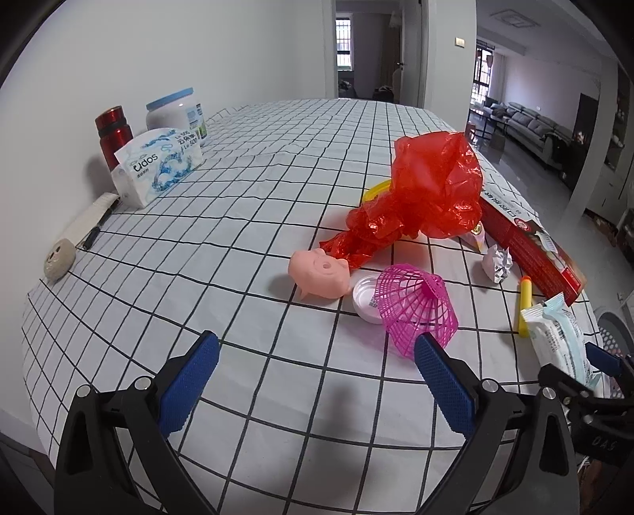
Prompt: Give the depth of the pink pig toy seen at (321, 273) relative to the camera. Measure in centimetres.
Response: ~17.5 centimetres

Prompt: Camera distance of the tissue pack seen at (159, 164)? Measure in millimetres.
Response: ~312 millimetres

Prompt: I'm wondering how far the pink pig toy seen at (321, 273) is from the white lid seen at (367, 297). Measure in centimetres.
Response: ~4.2 centimetres

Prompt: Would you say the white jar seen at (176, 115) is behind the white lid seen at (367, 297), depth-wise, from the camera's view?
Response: yes

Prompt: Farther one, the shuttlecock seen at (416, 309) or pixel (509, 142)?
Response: pixel (509, 142)

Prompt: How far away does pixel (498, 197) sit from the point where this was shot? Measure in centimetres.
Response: ~23.6 centimetres

